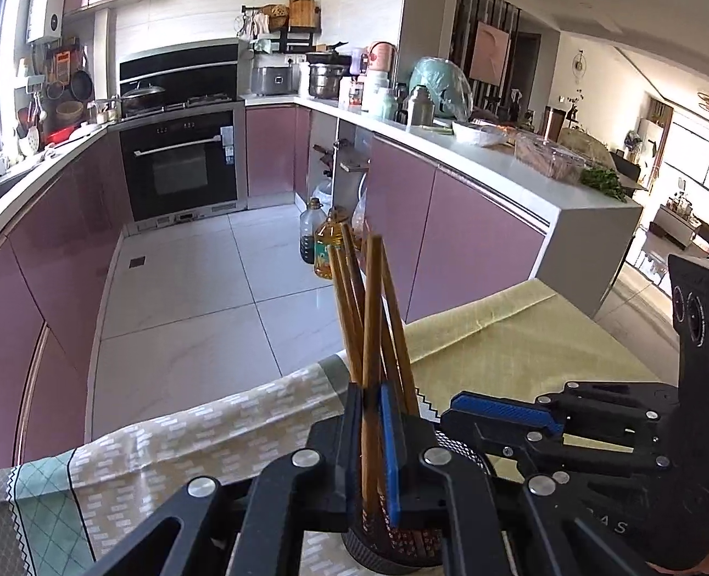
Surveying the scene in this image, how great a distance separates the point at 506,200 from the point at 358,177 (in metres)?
0.975

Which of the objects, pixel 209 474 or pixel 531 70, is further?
pixel 531 70

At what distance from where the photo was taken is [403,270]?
124.1cm

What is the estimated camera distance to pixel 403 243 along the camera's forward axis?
119.8cm

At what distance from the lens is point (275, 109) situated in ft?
6.336

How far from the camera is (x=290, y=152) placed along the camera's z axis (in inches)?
85.33

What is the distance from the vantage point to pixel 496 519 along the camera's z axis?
0.053 meters

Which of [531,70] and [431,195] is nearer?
[431,195]

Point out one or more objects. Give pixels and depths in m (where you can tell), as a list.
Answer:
- yellow cloth (521, 334): 0.392 m
- patterned tablecloth (158, 459): 0.220 m
- black mesh holder (400, 544)

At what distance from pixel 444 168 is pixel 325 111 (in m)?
0.920

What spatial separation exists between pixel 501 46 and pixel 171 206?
3574mm

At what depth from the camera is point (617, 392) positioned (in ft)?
0.484

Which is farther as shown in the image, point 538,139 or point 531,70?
point 531,70

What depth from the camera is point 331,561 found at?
0.186 metres

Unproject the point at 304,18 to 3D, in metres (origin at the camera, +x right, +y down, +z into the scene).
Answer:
(-0.407, -2.073, 1.960)

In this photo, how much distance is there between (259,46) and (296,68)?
38.6 centimetres

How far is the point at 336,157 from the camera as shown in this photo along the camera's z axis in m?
1.629

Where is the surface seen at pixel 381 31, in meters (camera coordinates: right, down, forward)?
(0.130, -1.396, 1.442)
